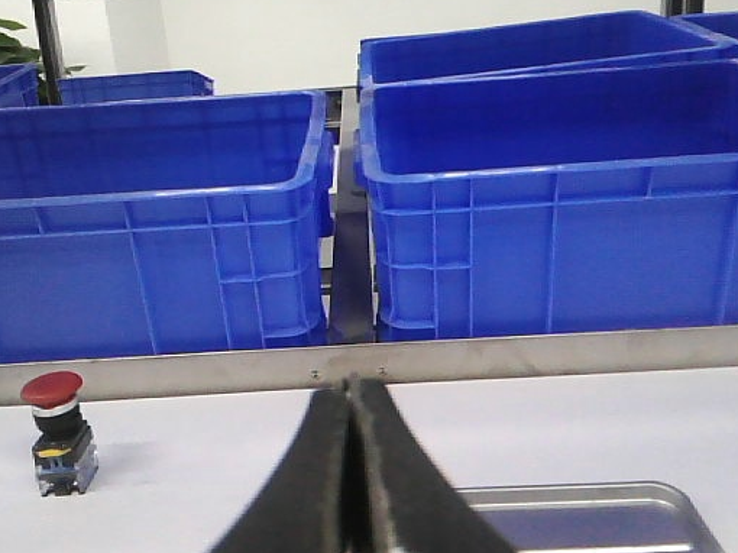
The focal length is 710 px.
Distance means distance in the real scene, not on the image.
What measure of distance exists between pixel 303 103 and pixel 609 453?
1.660 ft

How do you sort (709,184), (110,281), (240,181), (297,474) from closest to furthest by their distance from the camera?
(297,474)
(709,184)
(110,281)
(240,181)

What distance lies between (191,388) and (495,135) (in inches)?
17.88

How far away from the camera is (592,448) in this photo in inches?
19.72

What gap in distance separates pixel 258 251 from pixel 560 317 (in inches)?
9.92

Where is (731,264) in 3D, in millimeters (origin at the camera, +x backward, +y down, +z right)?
(-568, -10, 279)

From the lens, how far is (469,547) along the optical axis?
0.071 m

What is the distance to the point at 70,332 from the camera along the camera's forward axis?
0.596 metres

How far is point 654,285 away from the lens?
580mm

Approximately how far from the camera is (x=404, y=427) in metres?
0.096

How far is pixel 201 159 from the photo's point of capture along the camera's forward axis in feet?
2.739

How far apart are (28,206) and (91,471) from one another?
0.206 m

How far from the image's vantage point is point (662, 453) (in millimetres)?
491

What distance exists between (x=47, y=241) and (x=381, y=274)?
0.883ft

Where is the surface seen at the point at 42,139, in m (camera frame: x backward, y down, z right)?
(-0.822, -0.161, -0.384)

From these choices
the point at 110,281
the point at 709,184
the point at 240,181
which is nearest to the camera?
the point at 709,184

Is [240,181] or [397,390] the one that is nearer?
[397,390]

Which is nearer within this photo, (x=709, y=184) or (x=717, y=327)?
(x=709, y=184)

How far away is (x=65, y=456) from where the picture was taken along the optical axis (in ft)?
1.540

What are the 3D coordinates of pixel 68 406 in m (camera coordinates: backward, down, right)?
(-0.467, 0.085, -0.197)

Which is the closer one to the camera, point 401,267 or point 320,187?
point 401,267

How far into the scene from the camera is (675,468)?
47.6 centimetres

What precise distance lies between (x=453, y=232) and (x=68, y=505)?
0.332 m
